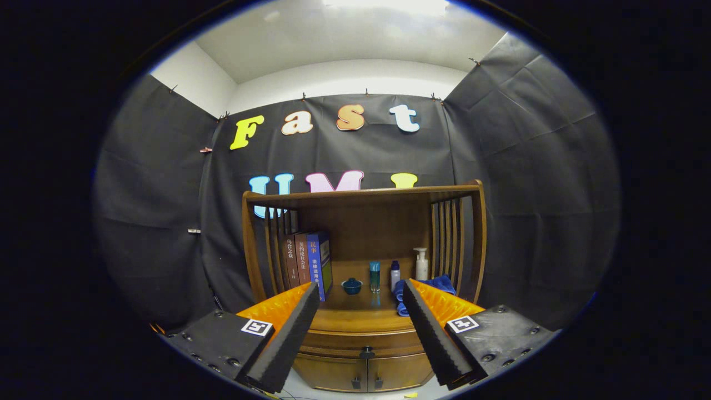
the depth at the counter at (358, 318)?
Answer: 408 millimetres.
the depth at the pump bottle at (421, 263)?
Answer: 592 millimetres.
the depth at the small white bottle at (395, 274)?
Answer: 575 millimetres.
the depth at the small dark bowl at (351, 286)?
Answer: 558 millimetres.
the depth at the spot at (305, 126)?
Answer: 1150 millimetres.
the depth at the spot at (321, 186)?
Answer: 1074 millimetres.
